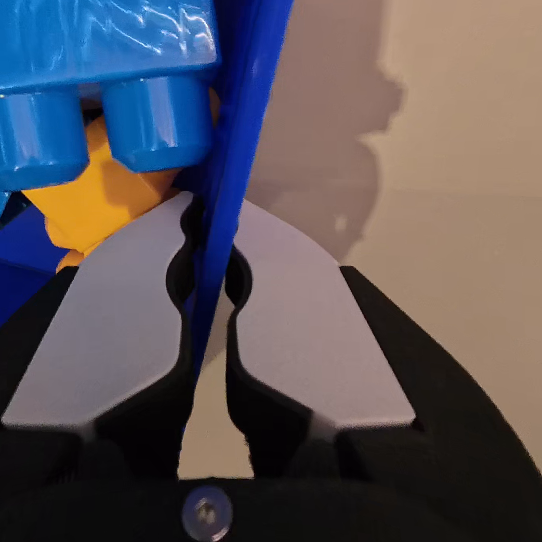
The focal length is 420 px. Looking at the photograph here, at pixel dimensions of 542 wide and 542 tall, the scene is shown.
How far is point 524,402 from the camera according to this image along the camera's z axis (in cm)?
26.1

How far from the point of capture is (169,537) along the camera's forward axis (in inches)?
2.01

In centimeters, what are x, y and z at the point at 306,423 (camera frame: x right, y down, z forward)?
(0.5, 2.3, 7.0)

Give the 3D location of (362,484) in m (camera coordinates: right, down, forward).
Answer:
(0.011, 0.026, 0.059)

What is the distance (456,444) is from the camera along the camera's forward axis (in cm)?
6.9

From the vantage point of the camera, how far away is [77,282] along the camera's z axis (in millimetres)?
87

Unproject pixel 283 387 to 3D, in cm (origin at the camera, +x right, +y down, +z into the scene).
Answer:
(0.1, 1.9, 7.3)

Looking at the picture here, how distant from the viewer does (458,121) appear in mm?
174

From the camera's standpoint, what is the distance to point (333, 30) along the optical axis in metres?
0.154

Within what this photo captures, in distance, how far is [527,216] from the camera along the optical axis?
19.7cm

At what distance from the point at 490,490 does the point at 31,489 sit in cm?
6.1

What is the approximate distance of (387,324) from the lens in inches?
3.44

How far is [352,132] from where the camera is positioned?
177 mm
